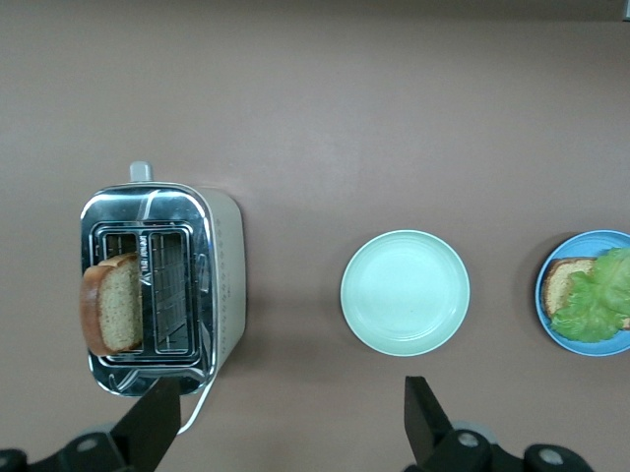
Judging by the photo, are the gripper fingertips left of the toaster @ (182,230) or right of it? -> Right
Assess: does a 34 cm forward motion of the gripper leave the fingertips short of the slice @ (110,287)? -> No
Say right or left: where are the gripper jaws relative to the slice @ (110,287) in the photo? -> Right
